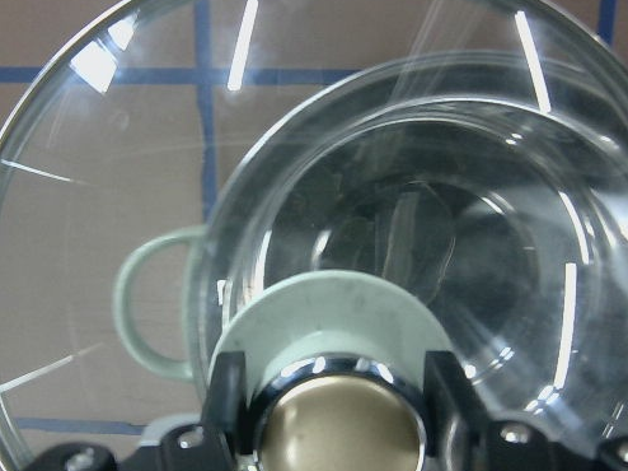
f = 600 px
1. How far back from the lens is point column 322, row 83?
14.6in.
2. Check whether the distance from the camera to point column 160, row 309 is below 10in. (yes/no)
No.
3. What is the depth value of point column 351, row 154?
9.2in.
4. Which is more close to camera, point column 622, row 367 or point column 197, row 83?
Point column 622, row 367.
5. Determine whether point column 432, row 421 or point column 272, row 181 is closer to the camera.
Point column 432, row 421.
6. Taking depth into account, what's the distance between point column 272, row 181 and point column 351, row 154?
1.3in.
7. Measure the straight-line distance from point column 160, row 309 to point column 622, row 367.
10.8in.
